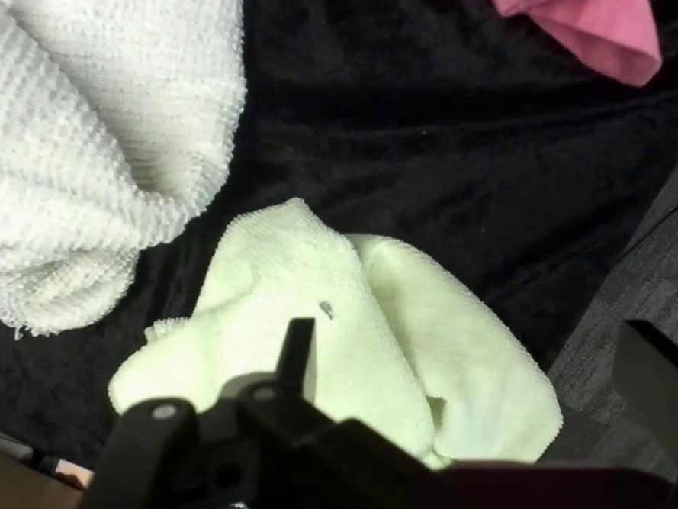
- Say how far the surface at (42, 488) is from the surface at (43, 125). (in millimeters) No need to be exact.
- around 748 mm
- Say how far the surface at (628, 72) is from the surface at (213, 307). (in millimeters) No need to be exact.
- around 207 mm
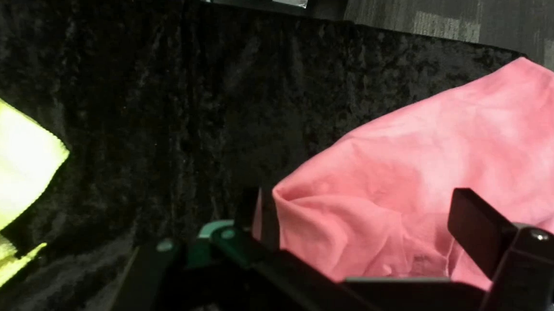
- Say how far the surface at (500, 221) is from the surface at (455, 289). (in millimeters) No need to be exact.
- around 48 mm
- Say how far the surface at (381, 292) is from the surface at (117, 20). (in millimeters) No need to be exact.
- around 304 mm
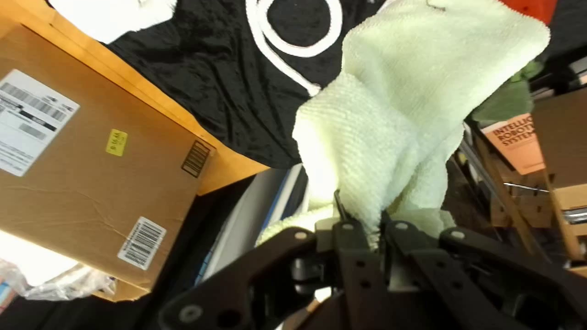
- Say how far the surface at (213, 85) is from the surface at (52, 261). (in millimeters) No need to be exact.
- around 401 mm
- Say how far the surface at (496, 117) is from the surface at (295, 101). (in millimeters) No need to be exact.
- around 291 mm
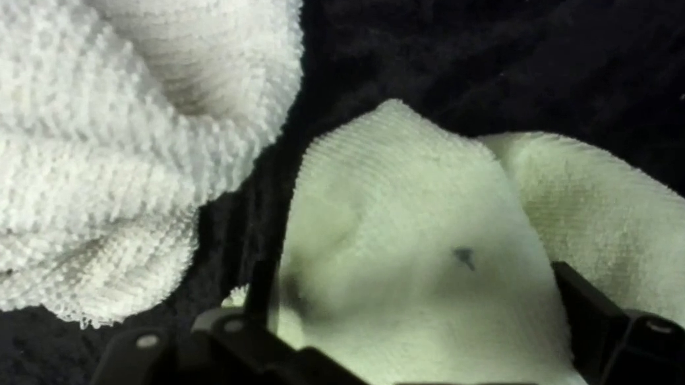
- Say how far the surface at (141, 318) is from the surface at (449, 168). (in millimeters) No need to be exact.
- around 156 mm
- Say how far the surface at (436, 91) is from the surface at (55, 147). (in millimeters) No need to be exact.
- around 122 mm
